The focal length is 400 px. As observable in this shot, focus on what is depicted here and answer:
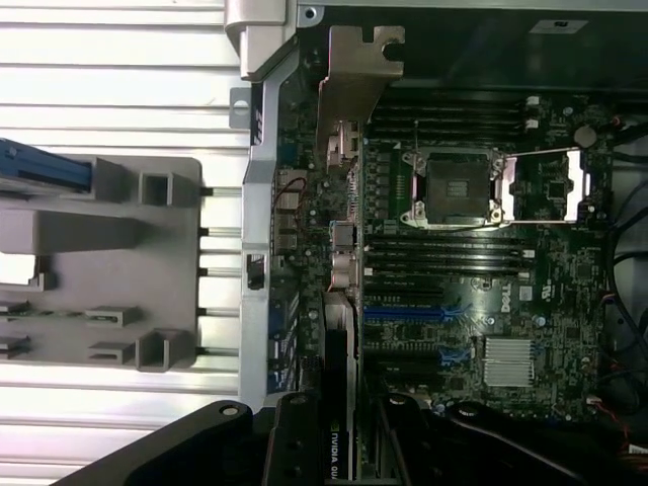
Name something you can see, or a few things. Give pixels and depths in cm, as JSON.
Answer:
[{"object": "gpu", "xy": [339, 385], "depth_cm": 13.4}, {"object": "processor socket", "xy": [457, 186], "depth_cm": 36.5}]

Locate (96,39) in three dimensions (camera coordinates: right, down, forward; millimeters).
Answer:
(-225, -206, 391)

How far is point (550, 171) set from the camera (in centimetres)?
36.4

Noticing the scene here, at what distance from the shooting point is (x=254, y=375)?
0.226 m

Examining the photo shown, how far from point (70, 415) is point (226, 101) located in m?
0.356

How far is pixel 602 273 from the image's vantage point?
1.202 ft

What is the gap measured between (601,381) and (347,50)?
0.399 meters

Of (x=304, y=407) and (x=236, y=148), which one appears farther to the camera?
(x=236, y=148)

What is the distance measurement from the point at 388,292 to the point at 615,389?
230 mm

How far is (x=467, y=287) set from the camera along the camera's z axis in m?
0.370

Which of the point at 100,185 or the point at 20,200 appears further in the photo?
the point at 20,200

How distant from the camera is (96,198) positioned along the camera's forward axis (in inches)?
14.00

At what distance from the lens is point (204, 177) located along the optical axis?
1.294ft

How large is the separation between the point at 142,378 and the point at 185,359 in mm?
53

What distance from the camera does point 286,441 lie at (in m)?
0.084

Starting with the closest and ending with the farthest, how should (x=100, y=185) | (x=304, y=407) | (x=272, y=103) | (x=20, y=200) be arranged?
(x=304, y=407)
(x=272, y=103)
(x=100, y=185)
(x=20, y=200)

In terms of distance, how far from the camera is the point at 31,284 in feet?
1.256

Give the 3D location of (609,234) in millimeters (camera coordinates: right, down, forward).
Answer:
(262, -12, 361)
